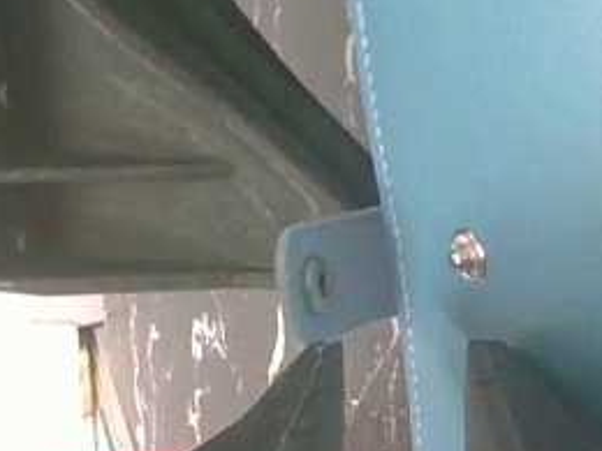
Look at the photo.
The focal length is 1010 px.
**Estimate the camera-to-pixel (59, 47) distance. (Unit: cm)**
About 20.2 centimetres

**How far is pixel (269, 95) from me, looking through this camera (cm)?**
About 20.6 centimetres

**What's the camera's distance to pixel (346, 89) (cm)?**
About 25.4 centimetres

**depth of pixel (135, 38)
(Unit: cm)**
About 18.9 centimetres

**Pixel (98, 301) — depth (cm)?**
About 82.2 centimetres

